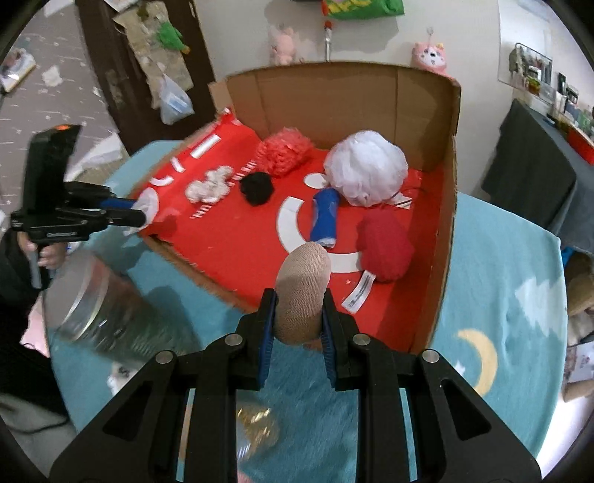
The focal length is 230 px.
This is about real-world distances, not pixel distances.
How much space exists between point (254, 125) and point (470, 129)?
105.5 centimetres

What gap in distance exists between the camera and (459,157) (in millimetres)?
916

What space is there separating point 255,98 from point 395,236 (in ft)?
1.001

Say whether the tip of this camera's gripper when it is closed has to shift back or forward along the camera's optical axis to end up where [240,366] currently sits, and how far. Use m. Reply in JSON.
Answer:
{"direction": "back", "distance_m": 0.061}

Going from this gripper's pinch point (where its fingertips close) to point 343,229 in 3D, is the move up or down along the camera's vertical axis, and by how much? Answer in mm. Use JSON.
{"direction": "up", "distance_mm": 45}

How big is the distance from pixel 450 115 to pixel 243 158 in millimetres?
312

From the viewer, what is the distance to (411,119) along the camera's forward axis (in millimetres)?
227

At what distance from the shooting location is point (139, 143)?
3.485 ft

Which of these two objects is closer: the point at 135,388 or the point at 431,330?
the point at 135,388

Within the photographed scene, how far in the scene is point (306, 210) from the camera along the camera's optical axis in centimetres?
25.4

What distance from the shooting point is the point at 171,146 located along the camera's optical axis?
1.680 feet

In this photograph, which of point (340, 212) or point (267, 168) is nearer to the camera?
point (340, 212)

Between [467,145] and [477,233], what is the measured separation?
3.370 ft

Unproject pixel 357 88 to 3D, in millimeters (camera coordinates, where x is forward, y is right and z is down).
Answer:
(236, 78, -185)

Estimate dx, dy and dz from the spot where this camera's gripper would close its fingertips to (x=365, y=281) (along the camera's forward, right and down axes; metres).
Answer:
(0.050, 0.056, 0.000)

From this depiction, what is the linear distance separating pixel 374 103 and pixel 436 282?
23.1cm

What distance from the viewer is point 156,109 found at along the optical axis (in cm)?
107.0

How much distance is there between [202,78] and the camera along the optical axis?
4.086ft

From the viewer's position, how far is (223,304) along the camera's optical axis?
200 millimetres

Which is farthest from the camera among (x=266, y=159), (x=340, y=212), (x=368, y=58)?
(x=368, y=58)

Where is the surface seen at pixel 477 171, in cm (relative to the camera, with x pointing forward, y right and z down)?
(89.0, 96.6, -35.0)

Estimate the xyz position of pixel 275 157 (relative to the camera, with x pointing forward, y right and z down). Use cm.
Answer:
(27.5, -2.4, -10.0)

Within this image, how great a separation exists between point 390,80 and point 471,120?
0.969 meters

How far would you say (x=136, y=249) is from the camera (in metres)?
0.271

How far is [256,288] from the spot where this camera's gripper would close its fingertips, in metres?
0.078

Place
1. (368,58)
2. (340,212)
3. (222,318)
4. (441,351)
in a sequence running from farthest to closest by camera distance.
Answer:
(368,58)
(340,212)
(222,318)
(441,351)

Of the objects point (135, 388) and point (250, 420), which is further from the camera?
point (250, 420)
